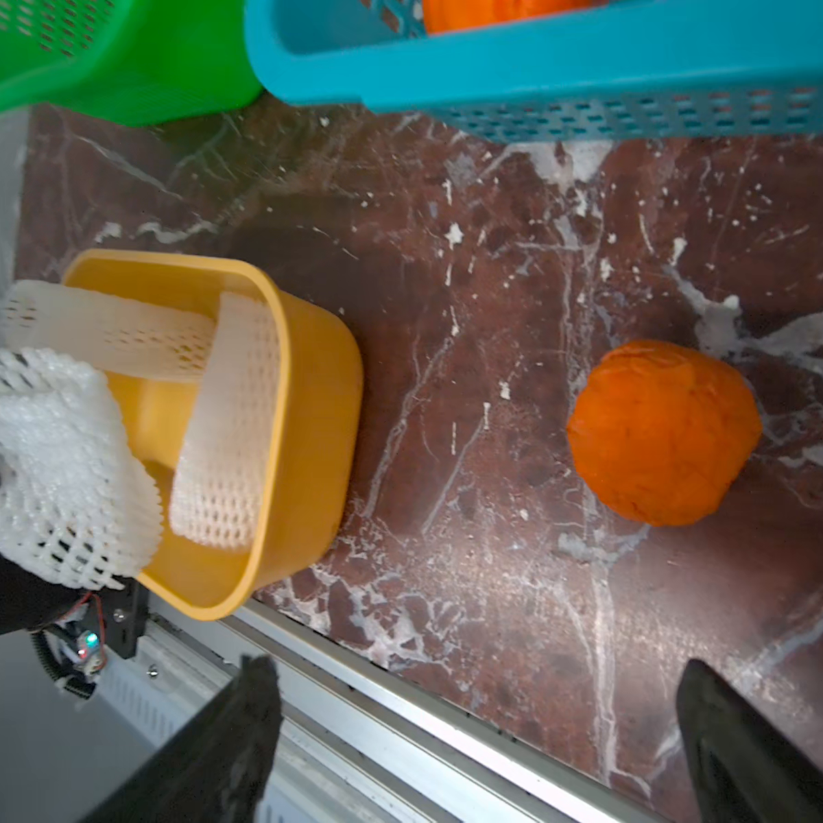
the teal basket @ [623, 70] separation from fingertips: 121 millimeters
in-hand camera vertical offset from the gripper axis to the bright orange @ [664, 430]: 23 millimeters up
the bright orange @ [664, 430] horizontal offset from tool tip: 55 millimeters to the right
the green basket @ [125, 61] fingertip range: 323 millimeters
the bright orange @ [664, 430] depth (from camera): 136 millimeters
